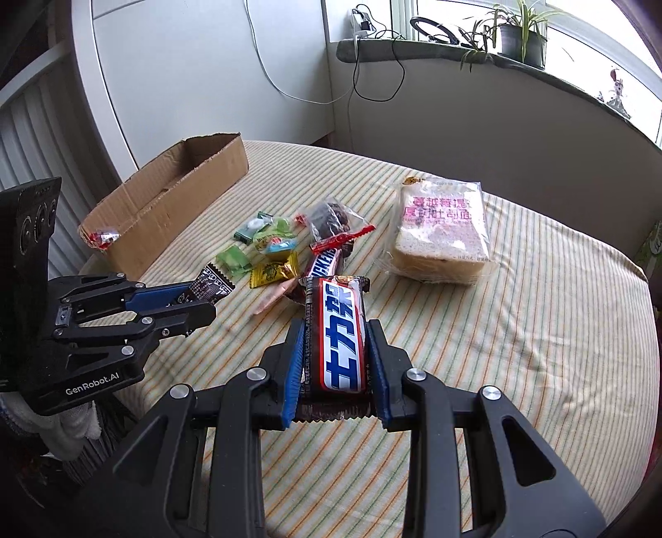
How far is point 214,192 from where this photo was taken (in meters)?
0.30

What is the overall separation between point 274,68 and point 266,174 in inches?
14.18

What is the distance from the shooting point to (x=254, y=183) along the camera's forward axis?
335mm

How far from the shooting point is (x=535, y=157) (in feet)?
1.45

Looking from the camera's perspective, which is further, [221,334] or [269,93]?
[269,93]

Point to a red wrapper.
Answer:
(101, 238)

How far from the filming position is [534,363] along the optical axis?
0.445 feet

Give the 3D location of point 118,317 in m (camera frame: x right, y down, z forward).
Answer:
(-0.225, 0.058, 0.192)

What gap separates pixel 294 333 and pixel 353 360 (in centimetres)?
2.6

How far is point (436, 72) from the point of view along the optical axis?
1.512 ft

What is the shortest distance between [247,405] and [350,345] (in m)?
0.05

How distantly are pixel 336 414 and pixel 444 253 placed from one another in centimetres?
13.9

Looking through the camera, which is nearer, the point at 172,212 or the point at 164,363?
the point at 164,363

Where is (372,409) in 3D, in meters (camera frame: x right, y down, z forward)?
(0.016, 0.058, 0.087)

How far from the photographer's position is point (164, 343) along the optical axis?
0.578 feet

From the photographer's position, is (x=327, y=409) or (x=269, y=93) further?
(x=269, y=93)

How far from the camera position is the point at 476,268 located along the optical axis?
17.3cm

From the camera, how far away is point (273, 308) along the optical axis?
0.20 m
